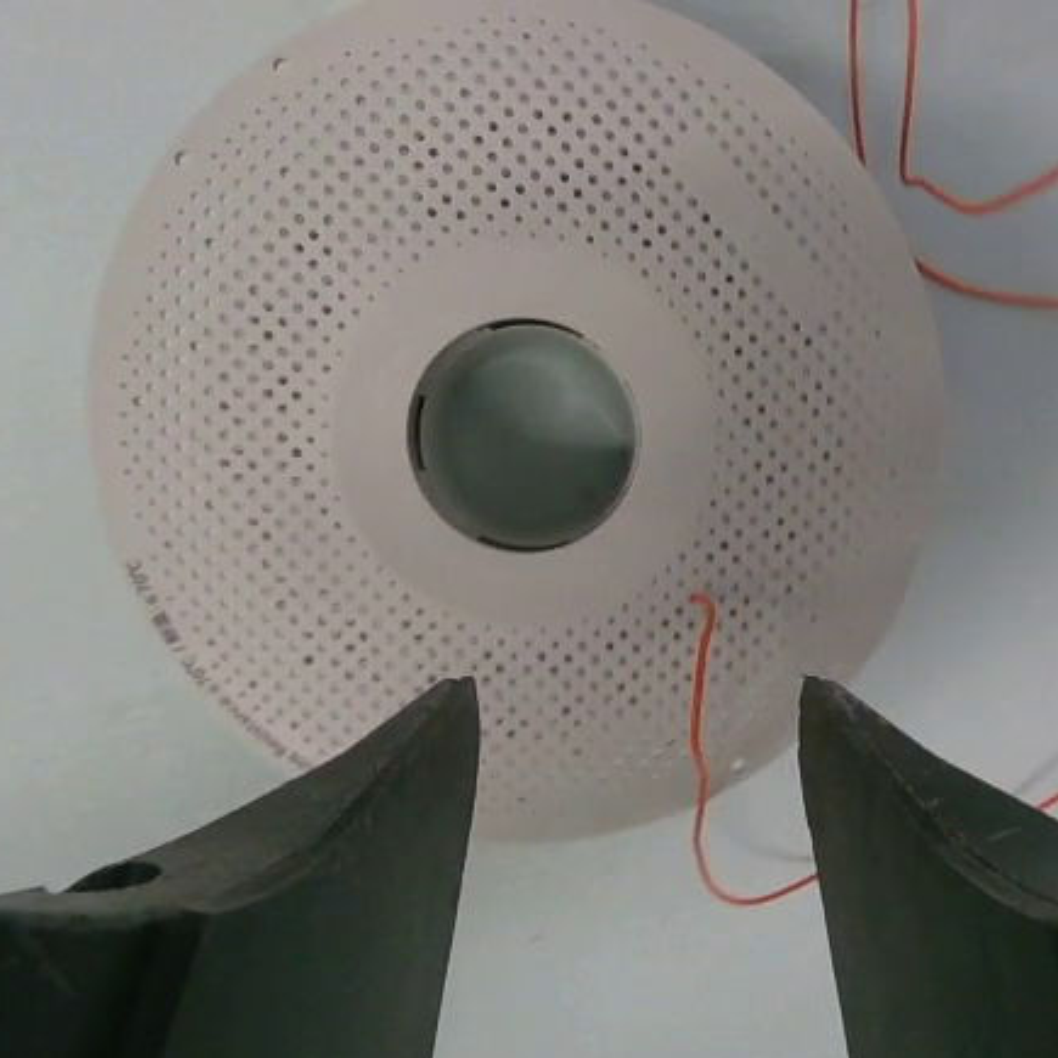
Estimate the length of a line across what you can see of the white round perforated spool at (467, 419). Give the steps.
Real size ≈ 19.6 cm
Edge pixels: (93, 419), (937, 419)
Size in the image = 937 − 93 = 844 px
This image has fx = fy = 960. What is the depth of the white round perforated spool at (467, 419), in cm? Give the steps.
Depth = focal length × real size / size in the image = 960 × 19.6 / 844 = 22.3 cm
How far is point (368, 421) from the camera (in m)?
0.220
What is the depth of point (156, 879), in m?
0.074
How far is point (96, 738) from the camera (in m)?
0.293
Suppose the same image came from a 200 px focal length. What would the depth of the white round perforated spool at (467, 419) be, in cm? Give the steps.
Depth = focal length × real size / size in the image = 200 × 19.6 / 844 = 4.6 cm
